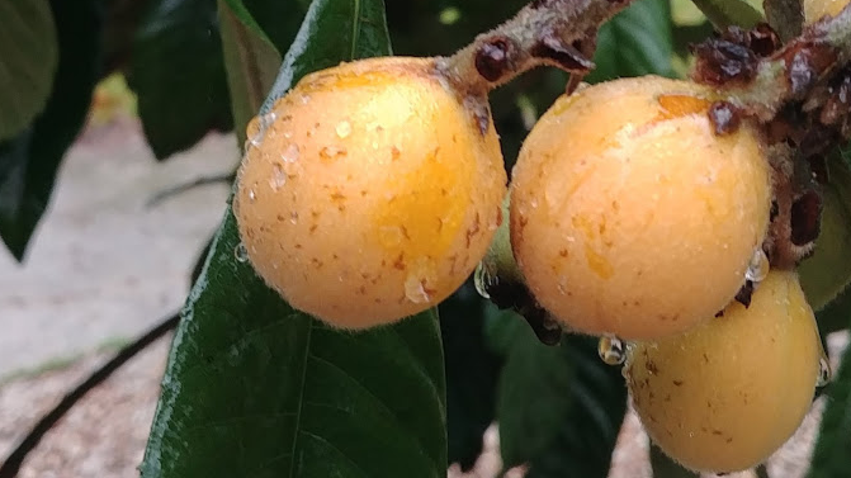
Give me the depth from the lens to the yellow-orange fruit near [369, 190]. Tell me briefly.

It's roughly 21.3 centimetres from the lens.

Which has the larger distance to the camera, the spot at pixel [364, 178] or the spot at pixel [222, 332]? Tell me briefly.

I'd go with the spot at pixel [222, 332].

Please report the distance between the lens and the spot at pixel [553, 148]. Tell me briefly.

22.0 centimetres, roughly.

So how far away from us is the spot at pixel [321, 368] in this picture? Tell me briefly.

31.4 centimetres, roughly.

